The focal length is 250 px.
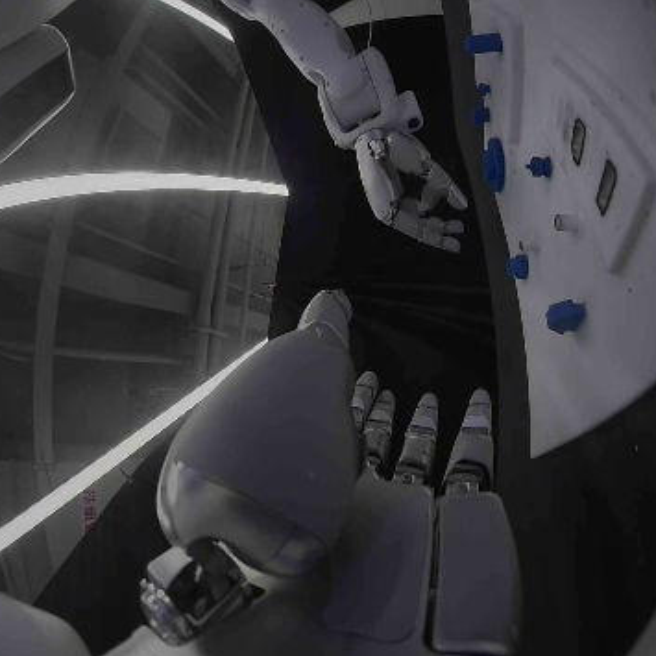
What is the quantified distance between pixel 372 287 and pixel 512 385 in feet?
2.875

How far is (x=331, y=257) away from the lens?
1.300m

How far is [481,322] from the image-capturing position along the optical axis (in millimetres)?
853

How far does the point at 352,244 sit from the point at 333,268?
13.9 cm

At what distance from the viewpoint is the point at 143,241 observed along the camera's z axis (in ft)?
6.051

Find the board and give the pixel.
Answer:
(631,108)

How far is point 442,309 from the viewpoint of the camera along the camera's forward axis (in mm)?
939

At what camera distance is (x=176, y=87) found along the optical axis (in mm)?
1954

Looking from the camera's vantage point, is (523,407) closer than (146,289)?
Yes

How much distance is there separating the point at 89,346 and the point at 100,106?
1.719 meters

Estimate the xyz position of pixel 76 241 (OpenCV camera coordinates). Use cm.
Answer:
(-195.3, -52.8, 131.6)

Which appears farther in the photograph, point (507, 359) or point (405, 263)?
point (405, 263)

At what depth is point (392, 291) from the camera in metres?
1.075

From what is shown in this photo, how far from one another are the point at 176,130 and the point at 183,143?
0.145m

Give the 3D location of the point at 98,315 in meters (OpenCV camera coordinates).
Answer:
(-1.897, -0.064, 1.571)

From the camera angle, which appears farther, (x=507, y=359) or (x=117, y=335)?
(x=117, y=335)

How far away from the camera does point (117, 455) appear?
1101 mm

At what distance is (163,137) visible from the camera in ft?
6.363
